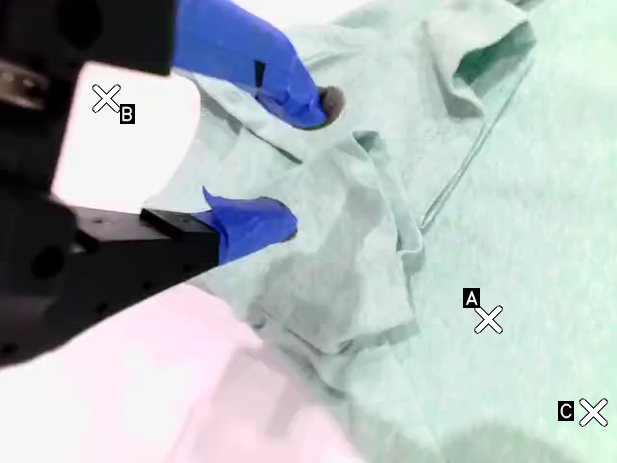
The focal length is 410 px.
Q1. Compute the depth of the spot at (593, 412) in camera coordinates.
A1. ~12.6 centimeters

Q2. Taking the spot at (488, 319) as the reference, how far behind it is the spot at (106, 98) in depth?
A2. ~22.3 centimeters

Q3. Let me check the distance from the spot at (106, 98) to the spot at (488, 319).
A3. ~37.3 centimeters

